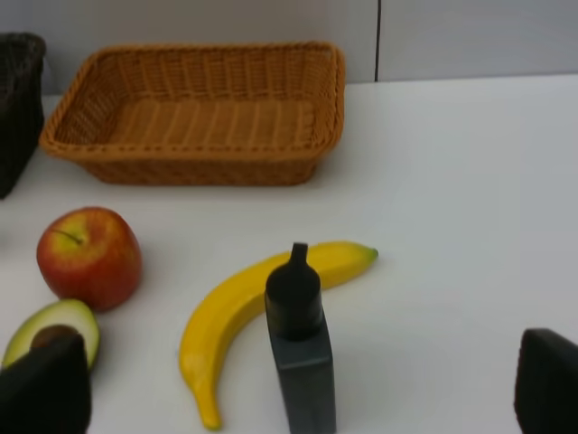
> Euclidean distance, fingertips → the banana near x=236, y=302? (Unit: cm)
32.3 cm
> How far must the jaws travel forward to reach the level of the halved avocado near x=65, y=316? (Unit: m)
0.271 m
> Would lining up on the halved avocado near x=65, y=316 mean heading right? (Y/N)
N
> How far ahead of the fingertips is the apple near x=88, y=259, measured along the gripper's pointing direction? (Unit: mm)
293 mm
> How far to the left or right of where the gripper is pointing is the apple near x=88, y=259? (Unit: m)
0.152 m left
